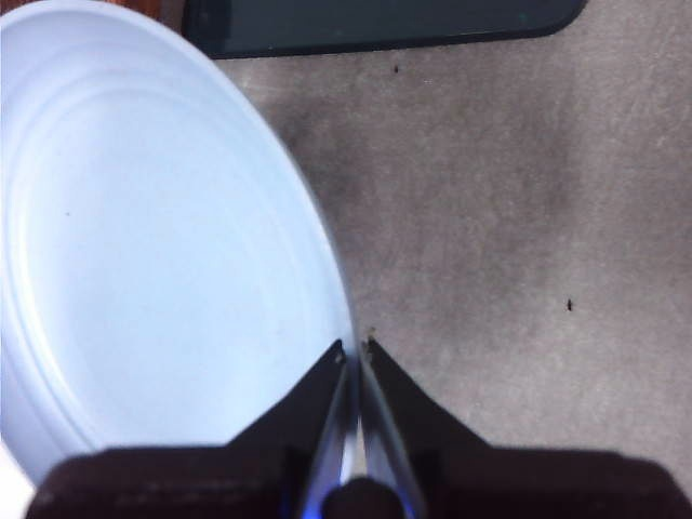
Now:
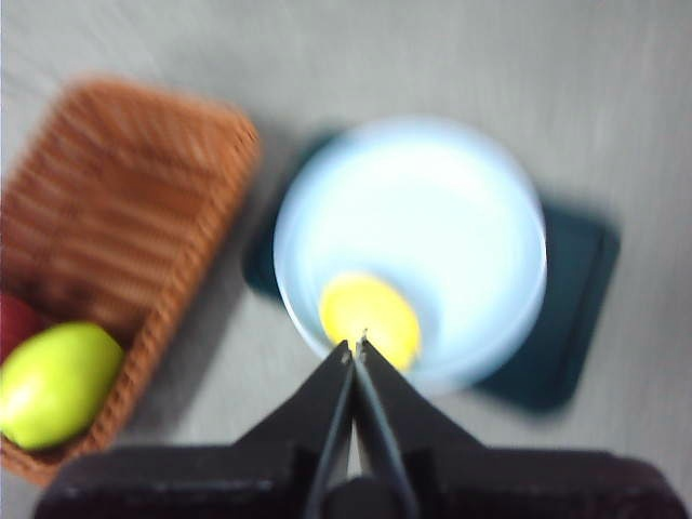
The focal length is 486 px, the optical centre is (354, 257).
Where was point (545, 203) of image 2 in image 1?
out of view
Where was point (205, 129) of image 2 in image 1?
out of view
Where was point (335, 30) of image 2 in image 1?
out of view
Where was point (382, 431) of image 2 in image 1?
on the gripper
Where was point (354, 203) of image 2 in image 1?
out of view
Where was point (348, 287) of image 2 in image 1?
out of view
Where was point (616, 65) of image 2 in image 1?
out of view
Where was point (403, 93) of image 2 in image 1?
out of view
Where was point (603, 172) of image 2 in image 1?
out of view
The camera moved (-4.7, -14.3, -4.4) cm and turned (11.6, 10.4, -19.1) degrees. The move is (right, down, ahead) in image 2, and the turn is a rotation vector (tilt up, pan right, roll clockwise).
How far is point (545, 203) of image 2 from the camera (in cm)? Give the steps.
In image 1: out of view, so can't triangulate
Depth by eye ≈ 39.5 cm
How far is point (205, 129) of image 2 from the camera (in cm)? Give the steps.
In image 1: out of view, so can't triangulate
Depth by eye ≈ 41.0 cm
